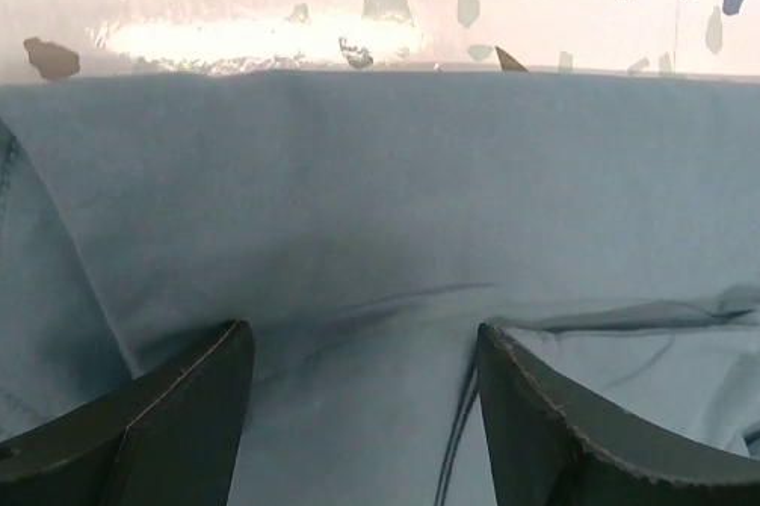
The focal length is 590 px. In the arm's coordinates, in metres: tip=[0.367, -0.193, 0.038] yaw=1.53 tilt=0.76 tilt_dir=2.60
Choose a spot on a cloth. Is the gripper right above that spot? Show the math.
Cloth: pixel (366, 216)
Going straight down, the gripper lands at: (339, 315)
Gap right in the picture ≈ 0.008 m
Gap up in the picture ≈ 0.027 m
Picture right, in the arm's axes = (cos(yaw), sin(yaw)) = (cos(1.53), sin(1.53)) = (0.041, 0.999)
Picture up, in the arm's axes = (-sin(yaw), cos(yaw)) = (-0.999, 0.041)
Move = gap right * picture right + gap up * picture up = 0.008 * (0.041, 0.999) + 0.027 * (-0.999, 0.041) = (-0.027, 0.009) m
Goal = tip + move = (0.367, -0.193) + (-0.027, 0.009) = (0.340, -0.184) m
Length of the move = sqrt((-0.027)^2 + 0.009^2) = 0.028 m
Lined up (within 0.02 m)? 0.028 >= 0.02, so no
